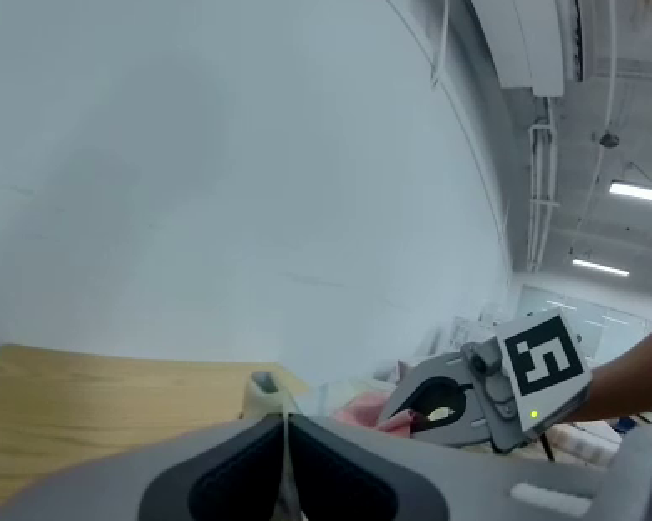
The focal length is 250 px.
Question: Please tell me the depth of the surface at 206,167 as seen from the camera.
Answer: 0.435 metres

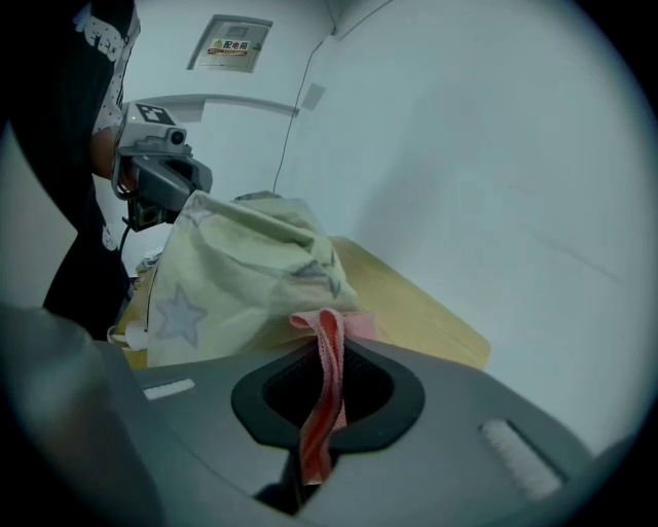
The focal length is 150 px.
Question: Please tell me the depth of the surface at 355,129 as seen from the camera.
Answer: 0.541 metres

